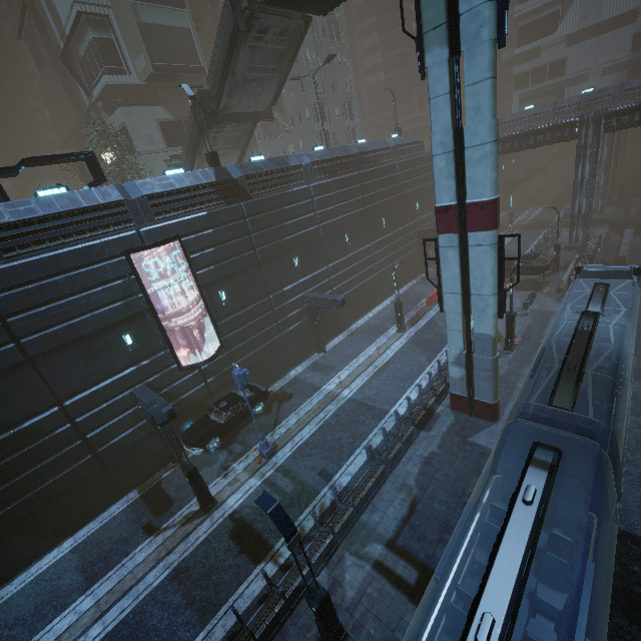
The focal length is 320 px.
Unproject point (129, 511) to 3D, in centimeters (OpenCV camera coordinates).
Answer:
(-915, 915, 1538)

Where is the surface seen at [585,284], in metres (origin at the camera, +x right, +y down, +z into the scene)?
(13.43, -1.80, 16.25)

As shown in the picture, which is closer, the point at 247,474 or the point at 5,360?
the point at 5,360

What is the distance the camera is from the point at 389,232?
3117 centimetres

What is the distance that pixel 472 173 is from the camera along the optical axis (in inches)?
440

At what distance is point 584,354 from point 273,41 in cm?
2219

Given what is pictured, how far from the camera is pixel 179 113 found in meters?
34.0

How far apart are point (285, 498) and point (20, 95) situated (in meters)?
95.1

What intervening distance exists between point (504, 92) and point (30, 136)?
337 ft

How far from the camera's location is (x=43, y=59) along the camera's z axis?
36.4m

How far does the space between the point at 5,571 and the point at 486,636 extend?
1867 cm

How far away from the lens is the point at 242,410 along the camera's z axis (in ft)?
59.1

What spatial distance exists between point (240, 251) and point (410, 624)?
17933mm

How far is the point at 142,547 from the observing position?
44.3 feet

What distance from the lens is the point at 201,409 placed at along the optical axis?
62.0 feet

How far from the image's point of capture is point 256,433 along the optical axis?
60.2 feet

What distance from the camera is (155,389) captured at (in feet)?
54.6

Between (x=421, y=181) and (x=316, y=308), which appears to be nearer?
(x=316, y=308)

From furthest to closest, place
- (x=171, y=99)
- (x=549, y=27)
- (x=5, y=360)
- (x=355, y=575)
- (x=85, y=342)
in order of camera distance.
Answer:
1. (x=549, y=27)
2. (x=171, y=99)
3. (x=85, y=342)
4. (x=5, y=360)
5. (x=355, y=575)

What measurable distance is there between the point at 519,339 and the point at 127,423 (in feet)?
76.5

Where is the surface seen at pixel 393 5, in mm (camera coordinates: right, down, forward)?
(12001, -52058, 52969)

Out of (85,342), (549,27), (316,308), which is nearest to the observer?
(85,342)

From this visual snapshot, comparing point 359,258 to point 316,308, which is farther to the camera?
point 359,258
